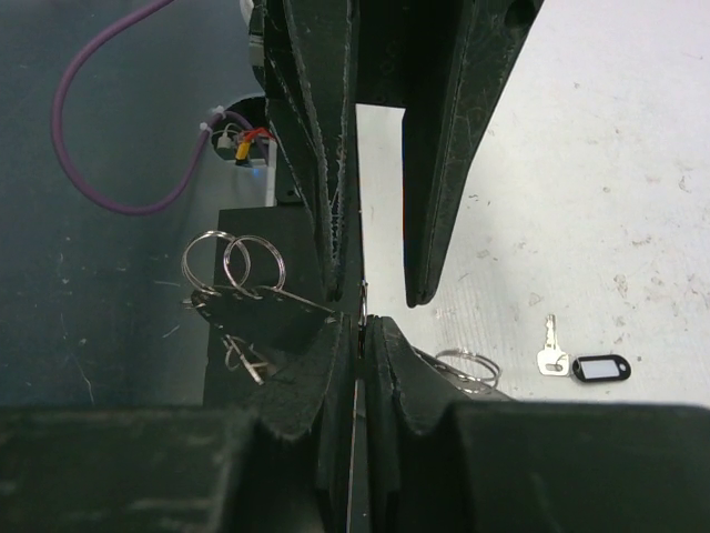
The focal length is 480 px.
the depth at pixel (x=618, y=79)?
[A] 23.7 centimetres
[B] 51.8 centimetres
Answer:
B
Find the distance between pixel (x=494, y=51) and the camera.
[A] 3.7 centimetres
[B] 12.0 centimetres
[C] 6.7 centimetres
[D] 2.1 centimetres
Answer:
B
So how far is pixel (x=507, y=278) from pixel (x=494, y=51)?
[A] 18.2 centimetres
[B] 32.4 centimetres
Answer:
B
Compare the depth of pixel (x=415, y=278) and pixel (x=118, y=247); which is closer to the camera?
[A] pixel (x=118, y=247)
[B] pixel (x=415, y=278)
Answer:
B
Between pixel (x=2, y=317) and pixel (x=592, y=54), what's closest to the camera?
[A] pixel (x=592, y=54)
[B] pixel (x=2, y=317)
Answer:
B
